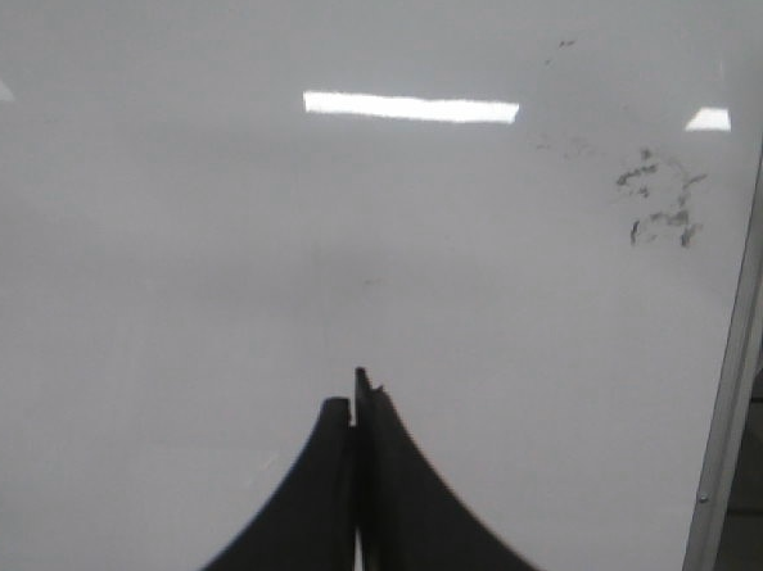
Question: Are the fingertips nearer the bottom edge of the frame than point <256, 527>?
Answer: no

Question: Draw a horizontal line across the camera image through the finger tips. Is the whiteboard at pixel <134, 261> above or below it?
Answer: above

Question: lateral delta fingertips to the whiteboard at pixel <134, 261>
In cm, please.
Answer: left 13 centimetres

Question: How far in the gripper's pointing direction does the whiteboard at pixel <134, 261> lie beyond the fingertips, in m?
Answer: around 0.26 metres

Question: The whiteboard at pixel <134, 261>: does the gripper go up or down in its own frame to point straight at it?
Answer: down

